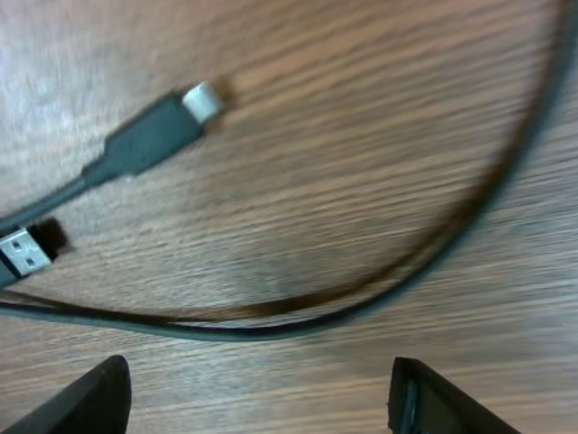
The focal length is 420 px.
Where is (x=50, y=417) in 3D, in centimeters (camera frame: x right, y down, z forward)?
(-3.7, 3.1, 6.3)

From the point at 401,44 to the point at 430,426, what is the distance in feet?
0.258

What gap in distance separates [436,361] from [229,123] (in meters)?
0.090

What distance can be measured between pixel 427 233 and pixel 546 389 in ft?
0.205

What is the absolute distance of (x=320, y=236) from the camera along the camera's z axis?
0.114m

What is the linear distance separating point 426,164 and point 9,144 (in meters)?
0.110

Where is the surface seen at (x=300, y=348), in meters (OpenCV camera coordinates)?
(0.003, 0.040, 0.128)

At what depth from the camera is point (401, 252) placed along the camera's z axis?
0.113m

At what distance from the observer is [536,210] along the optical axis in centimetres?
10.7

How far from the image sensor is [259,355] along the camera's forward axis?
13.0 centimetres

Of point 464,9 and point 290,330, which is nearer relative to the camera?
point 464,9

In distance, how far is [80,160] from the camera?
0.363ft

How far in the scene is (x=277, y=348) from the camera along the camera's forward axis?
0.421 feet

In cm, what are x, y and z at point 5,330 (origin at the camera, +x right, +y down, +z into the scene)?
(-9.5, 3.8, 13.4)

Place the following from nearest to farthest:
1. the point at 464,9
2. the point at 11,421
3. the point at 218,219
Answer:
the point at 464,9, the point at 218,219, the point at 11,421

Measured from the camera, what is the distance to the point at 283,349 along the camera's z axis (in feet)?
0.420

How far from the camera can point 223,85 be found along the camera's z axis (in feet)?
0.332

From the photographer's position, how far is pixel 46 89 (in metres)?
0.104

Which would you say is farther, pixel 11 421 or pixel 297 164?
pixel 11 421

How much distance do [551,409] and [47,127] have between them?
16.5cm

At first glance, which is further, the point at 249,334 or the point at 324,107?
the point at 249,334

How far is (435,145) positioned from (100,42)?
0.275ft

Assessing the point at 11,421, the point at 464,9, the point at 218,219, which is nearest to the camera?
the point at 464,9
